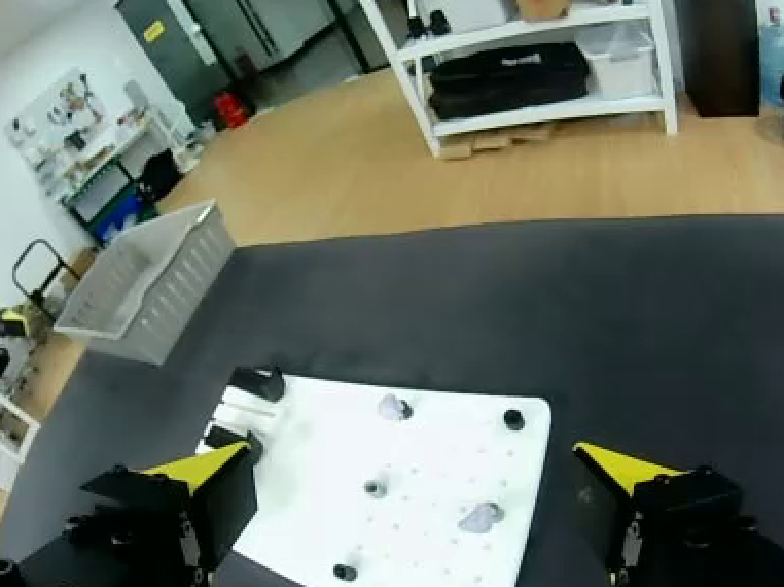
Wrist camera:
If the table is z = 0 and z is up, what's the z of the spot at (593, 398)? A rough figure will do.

Its height is 0 centimetres.

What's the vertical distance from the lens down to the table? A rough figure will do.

It's 26 centimetres up.

